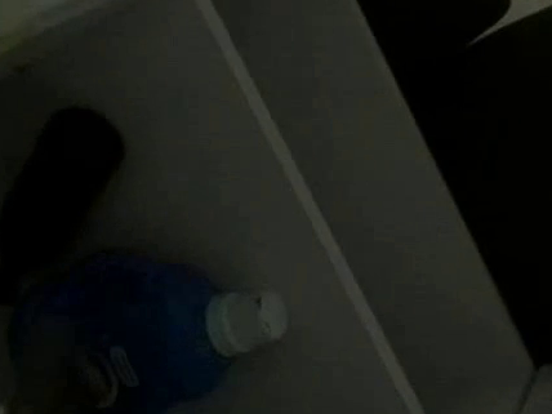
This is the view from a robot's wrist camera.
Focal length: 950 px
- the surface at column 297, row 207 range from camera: 37 centimetres
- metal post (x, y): Not visible
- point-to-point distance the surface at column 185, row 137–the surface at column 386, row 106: 12 centimetres
